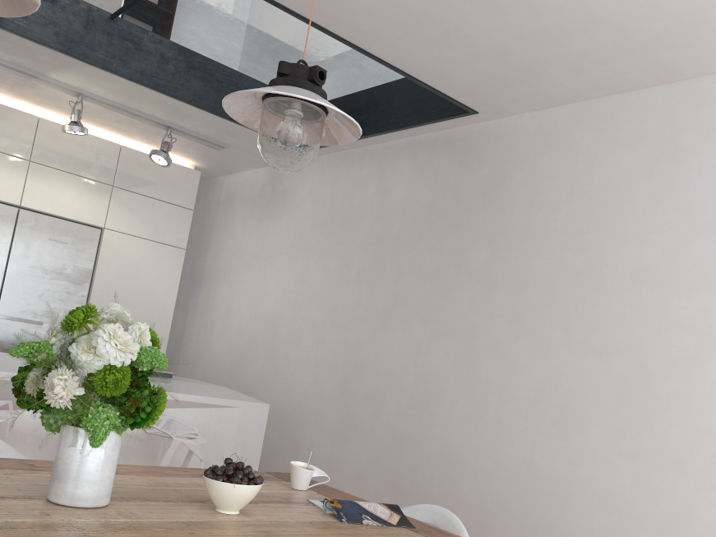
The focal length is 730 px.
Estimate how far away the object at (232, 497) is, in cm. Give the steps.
Endpoints: (203, 478), (261, 487)
Physical span ≈ 14.3 cm
Apparent span = √((261 - 203)² + (487 - 478)²) = 59 px
Depth = focal length · physical span / apparent span = 730 · 14.3 / 59 = 176.9 cm
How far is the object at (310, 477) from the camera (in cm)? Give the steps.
Endpoints: (290, 477), (329, 477)
Physical span ≈ 12.2 cm
Apparent span = 329 - 290 = 39 px
Depth = focal length · physical span / apparent span = 730 · 12.2 / 39 = 228.4 cm
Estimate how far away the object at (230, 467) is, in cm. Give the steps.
Endpoints: (204, 470), (263, 480)
Physical span ≈ 14.7 cm
Apparent span = √((263 - 204)² + (480 - 470)²) = 60 px
Depth = focal length · physical span / apparent span = 730 · 14.7 / 60 = 178.8 cm
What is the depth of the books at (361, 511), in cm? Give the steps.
Endpoints: (308, 499), (414, 527)
Physical span ≈ 30.2 cm
Apparent span = √((414 - 308)² + (527 - 499)²) = 110 px
Depth = focal length · physical span / apparent span = 730 · 30.2 / 110 = 200.4 cm
